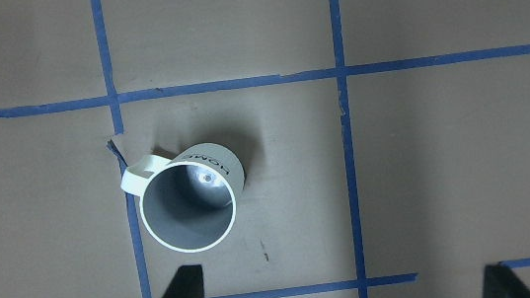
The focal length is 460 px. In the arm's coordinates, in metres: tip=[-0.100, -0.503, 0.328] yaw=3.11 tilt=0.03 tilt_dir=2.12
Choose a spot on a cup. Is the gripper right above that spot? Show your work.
Cup: pixel (189, 191)
Spot straight below the gripper: (312, 126)
Offset right in the picture: about -0.134 m
Offset up in the picture: about -0.070 m
Picture right, in the arm's axes = (cos(yaw), sin(yaw)) = (cos(3.11), sin(3.11)) = (-1.000, 0.032)
Picture up, in the arm's axes = (-sin(yaw), cos(yaw)) = (-0.032, -1.000)
Move = offset right * picture right + offset up * picture up = -0.134 * (-1.000, 0.032) + (-0.070) * (-0.032, -1.000) = (0.136, 0.066) m
Goal = tip + move = (-0.100, -0.503) + (0.136, 0.066) = (0.036, -0.437) m
Length of the move = sqrt(0.136^2 + 0.066^2) = 0.151 m
Lined up (within 0.02 m)? 0.151 >= 0.02, so no
